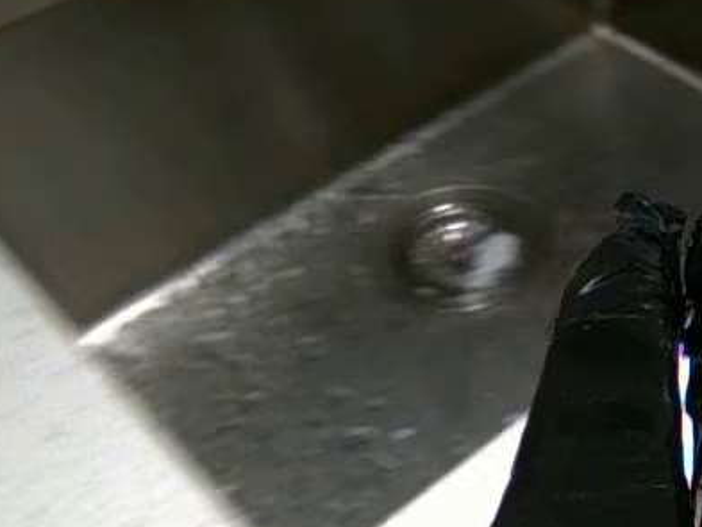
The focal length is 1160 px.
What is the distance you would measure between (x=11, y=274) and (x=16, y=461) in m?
0.09

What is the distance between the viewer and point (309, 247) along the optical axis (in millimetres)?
784

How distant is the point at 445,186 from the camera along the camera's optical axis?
0.80m

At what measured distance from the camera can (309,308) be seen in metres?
0.74

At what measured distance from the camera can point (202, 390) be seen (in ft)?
2.31

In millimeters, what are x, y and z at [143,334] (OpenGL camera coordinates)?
(-122, -44, -745)

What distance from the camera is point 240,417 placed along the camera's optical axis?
0.69m

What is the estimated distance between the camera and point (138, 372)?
722 mm

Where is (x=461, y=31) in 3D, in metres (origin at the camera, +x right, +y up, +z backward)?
(0.080, 0.161, -0.825)

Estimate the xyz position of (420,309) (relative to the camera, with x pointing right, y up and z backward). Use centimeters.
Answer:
(4.5, -2.9, -73.3)

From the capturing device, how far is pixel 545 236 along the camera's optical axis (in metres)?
0.76

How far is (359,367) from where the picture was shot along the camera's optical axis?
70.6cm

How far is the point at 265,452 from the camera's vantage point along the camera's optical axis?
66.3cm

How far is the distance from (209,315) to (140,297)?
4.8 centimetres

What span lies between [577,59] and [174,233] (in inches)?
12.88

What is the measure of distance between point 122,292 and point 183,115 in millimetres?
117

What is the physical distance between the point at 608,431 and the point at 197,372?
0.63m

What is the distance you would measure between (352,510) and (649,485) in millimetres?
547
